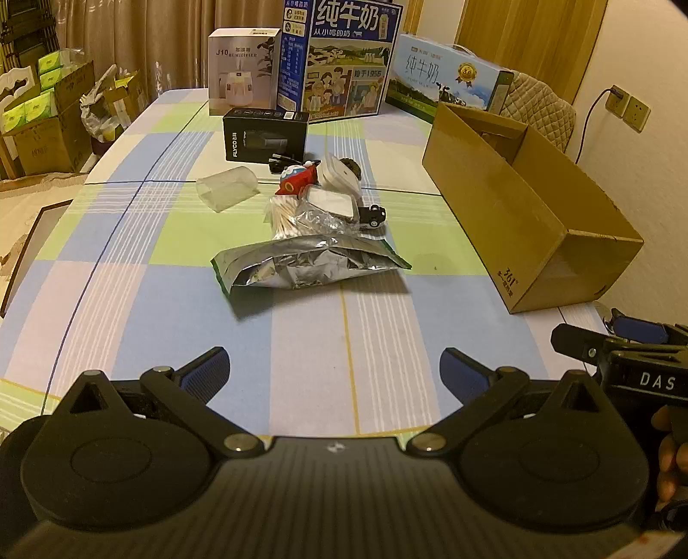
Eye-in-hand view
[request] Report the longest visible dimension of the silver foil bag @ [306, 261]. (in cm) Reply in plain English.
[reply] Measured along its longest side, the silver foil bag @ [306, 261] is about 17.2 cm.
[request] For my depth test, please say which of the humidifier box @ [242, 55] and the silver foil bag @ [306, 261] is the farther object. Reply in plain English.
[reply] Comparing the humidifier box @ [242, 55] with the silver foil bag @ [306, 261], the object at greater depth is the humidifier box.
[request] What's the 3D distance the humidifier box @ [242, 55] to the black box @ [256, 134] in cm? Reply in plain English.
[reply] The humidifier box @ [242, 55] and the black box @ [256, 134] are 22.1 cm apart.
